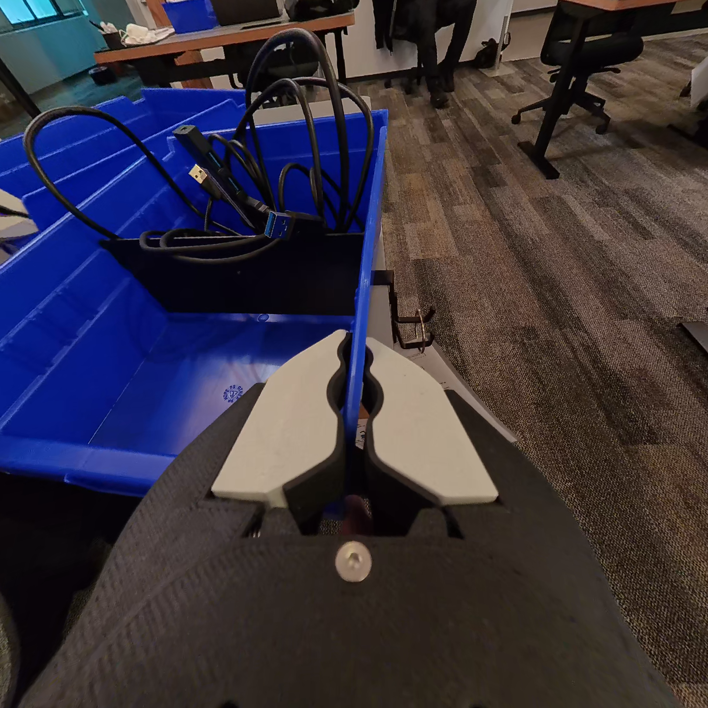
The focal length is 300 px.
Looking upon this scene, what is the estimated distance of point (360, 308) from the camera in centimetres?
12.4

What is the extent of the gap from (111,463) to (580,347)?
4.555 feet

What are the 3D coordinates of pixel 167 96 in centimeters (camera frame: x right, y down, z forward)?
(-28.1, -38.7, 44.6)

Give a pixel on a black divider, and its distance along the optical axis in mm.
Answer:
(249, 276), 224 mm

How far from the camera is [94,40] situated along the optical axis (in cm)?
429.7

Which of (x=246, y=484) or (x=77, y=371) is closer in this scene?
(x=246, y=484)

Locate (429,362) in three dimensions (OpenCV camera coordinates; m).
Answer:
(0.096, 0.011, 0.377)

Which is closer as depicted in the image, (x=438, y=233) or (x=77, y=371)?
(x=77, y=371)

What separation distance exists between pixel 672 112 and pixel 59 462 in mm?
3850

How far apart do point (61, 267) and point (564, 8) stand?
2693mm

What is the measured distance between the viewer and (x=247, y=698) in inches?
1.47

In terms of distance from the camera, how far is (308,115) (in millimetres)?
187

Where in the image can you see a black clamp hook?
(413, 325)

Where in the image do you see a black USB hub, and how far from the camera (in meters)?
(208,157), 0.189 meters

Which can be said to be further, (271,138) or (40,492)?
(40,492)

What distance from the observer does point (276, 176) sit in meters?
0.295

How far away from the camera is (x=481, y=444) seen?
76mm

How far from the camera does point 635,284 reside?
1.281 metres

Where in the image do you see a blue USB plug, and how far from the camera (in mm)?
(279, 224), 176 mm

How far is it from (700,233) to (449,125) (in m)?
2.013

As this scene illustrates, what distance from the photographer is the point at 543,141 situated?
1.935 metres
